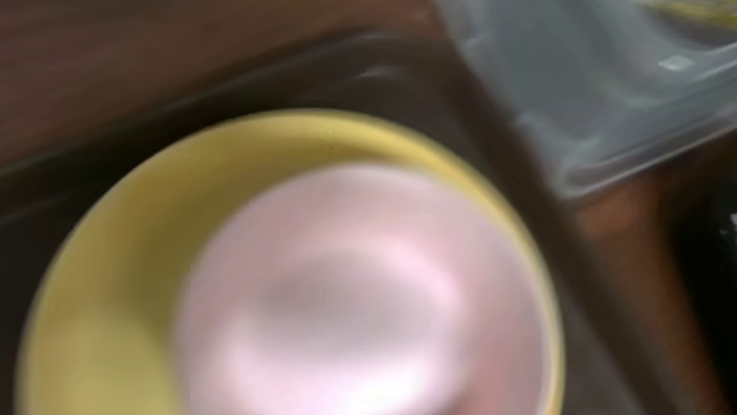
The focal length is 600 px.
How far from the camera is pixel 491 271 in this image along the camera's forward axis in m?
0.207

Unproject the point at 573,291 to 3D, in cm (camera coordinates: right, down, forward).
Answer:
(8.8, 3.6, 24.7)

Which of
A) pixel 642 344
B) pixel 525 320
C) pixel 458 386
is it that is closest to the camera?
pixel 525 320

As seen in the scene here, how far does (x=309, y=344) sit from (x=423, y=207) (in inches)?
2.61

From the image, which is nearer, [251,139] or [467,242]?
[467,242]

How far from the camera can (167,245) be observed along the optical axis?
226mm

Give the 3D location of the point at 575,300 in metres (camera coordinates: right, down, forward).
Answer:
(0.089, 0.040, 0.246)

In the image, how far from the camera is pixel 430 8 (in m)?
0.290

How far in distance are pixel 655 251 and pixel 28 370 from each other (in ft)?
0.822

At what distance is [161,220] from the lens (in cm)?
22.6

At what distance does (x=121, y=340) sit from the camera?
213 millimetres

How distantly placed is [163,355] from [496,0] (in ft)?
0.676

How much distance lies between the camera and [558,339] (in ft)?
0.786

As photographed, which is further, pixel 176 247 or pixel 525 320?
pixel 176 247

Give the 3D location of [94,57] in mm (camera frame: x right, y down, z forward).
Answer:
(-115, -63, 267)

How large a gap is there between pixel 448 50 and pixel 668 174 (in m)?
0.120

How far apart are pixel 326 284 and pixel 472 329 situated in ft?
0.192

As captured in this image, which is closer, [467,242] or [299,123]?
[467,242]

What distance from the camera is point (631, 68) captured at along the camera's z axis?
18.1 centimetres

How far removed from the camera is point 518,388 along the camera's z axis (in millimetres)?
195

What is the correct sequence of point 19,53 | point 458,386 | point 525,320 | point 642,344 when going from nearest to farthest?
point 525,320 → point 458,386 → point 642,344 → point 19,53

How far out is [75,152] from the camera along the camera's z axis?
240 mm

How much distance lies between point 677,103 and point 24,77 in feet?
0.891
